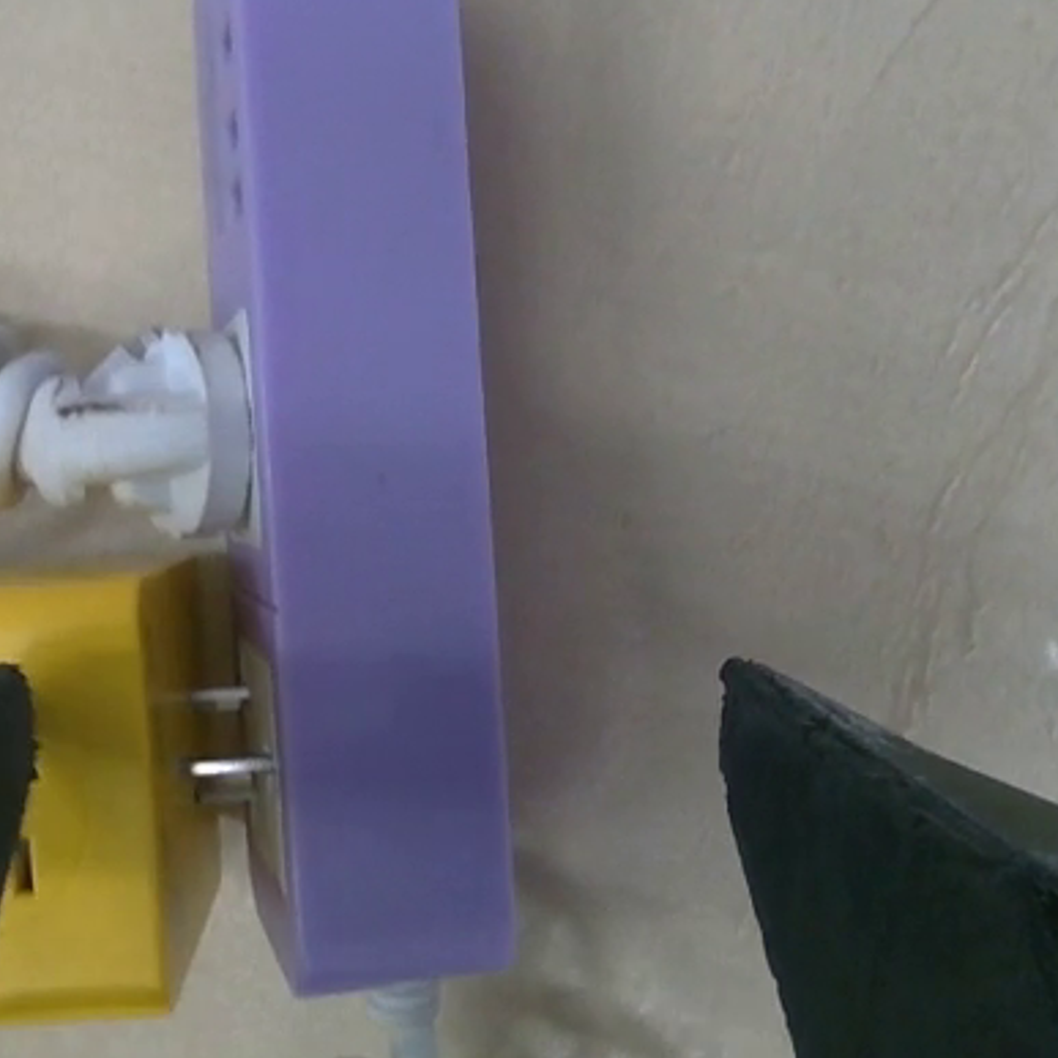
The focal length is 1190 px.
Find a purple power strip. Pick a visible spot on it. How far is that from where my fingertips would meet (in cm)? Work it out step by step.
Where the fingertips would meet: pixel (373, 700), depth ≈ 14.8 cm
Purple power strip: pixel (329, 20), depth ≈ 15.6 cm
Ahead = object depth − fingertip depth = 15.6 − 14.8 = 0.8 cm
Right of the fingertips ≈ -0.6 cm
Down from the fingertips ≈ -8.8 cm
Straight-line distance = √(ahead² + right² + down²) = √(0.8² + (-0.6)² + (-8.8)²) = 8.9 cm
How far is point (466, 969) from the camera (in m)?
0.163
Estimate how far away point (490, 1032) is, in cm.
20.9
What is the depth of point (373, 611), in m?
0.159
